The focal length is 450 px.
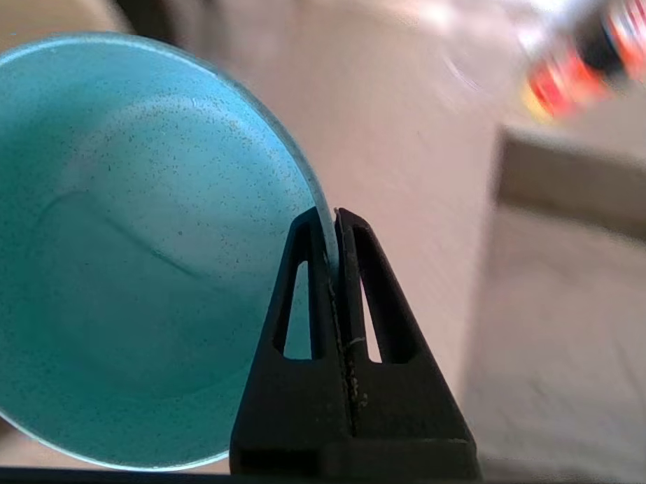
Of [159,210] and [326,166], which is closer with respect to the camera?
[159,210]

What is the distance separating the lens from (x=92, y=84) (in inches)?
5.16

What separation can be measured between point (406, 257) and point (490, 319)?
0.491ft

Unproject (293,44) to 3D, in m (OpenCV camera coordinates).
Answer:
(-0.032, -0.206, 0.469)

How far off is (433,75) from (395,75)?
42 mm

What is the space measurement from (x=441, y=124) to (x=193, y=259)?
1.379ft

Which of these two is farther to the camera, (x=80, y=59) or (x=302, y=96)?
(x=302, y=96)

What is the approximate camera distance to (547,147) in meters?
0.541

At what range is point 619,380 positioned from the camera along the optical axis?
21.74 inches

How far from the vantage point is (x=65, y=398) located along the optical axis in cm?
14.4

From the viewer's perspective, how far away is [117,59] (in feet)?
0.402

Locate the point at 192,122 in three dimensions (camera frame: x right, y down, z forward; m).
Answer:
(-0.044, -0.040, 0.149)

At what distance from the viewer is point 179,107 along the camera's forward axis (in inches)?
5.77

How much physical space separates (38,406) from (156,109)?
0.342 feet

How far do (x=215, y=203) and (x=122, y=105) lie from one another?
0.045 metres

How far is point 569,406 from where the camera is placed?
534 mm

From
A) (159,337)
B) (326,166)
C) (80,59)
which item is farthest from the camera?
(326,166)

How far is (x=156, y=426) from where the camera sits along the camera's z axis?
14.9cm

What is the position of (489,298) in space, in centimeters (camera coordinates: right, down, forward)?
(19.6, 6.7, 55.1)

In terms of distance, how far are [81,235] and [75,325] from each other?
33mm

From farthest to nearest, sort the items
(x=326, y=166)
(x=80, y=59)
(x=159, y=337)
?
(x=326, y=166)
(x=159, y=337)
(x=80, y=59)

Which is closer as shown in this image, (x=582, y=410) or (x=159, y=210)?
(x=159, y=210)

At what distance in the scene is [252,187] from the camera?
0.156 metres
